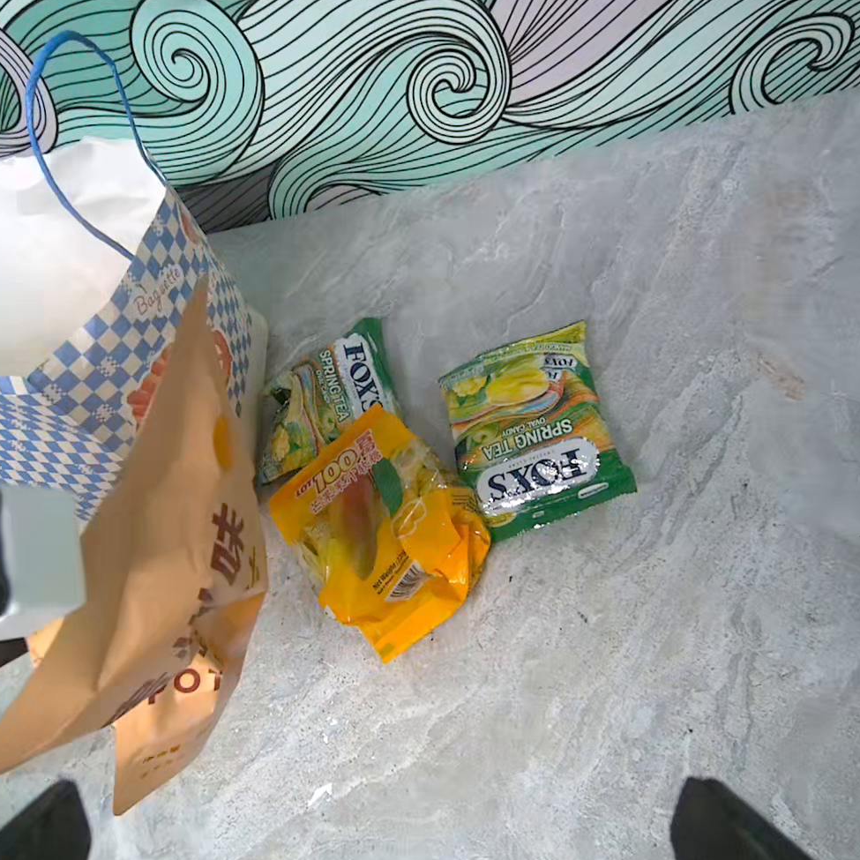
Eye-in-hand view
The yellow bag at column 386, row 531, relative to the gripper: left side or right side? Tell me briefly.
My answer: right.
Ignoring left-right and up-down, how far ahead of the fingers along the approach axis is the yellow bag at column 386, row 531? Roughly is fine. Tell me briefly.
About 0.33 m along the axis.
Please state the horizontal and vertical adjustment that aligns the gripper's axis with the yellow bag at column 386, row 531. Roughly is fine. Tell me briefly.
Go 0.01 m to the right and 0.15 m down.
